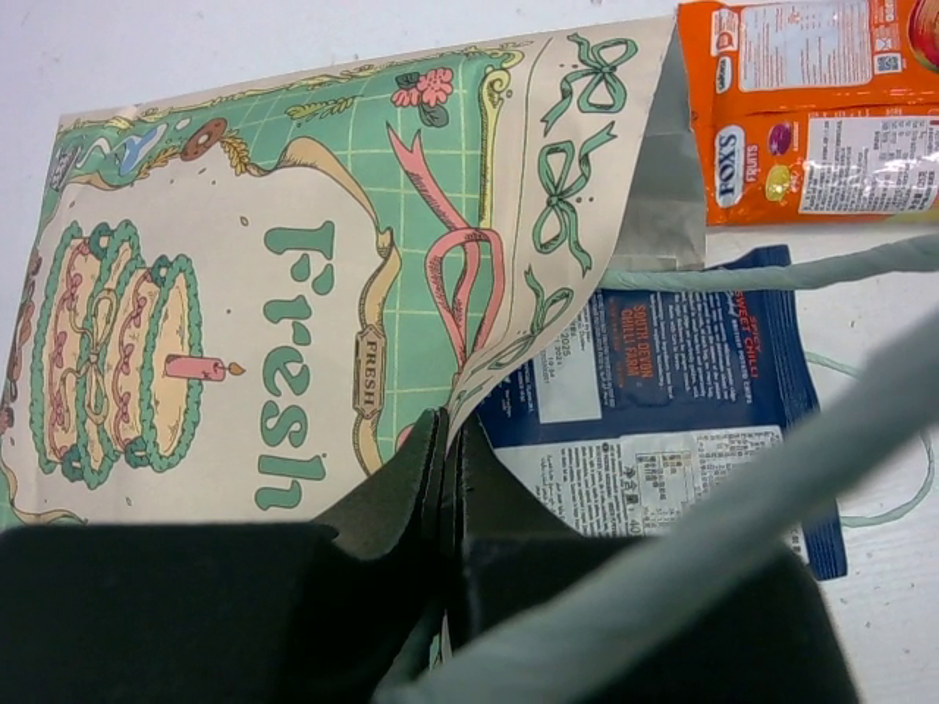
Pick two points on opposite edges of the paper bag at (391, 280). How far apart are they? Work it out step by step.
Actual span: about 28.3 cm
Edge pixels: (13, 341), (701, 232)
Span in pixels = sqrt((701 - 13)^2 + (341 - 232)^2) = 697 px
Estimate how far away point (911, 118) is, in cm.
28.2
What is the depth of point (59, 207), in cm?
22.3
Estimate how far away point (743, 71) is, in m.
0.309
